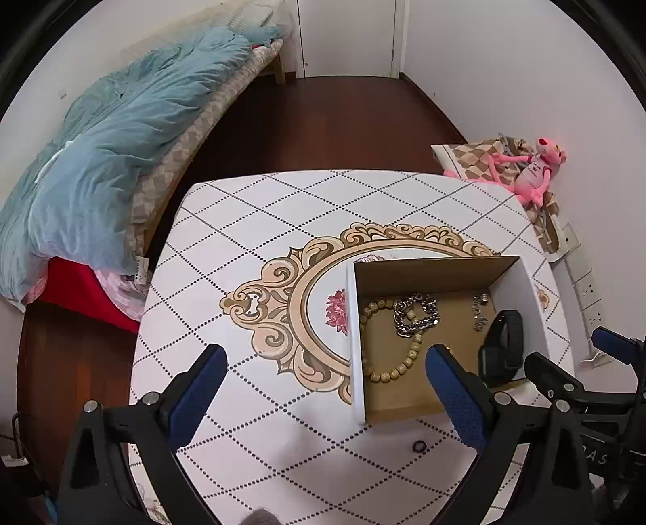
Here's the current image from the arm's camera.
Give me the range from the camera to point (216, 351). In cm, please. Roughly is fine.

Point (216, 351) sits about 10 cm away.

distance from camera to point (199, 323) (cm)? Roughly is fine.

Depth: 24 cm.

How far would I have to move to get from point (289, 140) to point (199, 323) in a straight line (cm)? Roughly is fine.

I'd say 115 cm.

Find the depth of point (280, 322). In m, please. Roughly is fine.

0.24 m from the camera.

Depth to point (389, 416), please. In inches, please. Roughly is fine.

Approximately 6 in.

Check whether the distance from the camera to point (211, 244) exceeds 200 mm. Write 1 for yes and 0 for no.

1

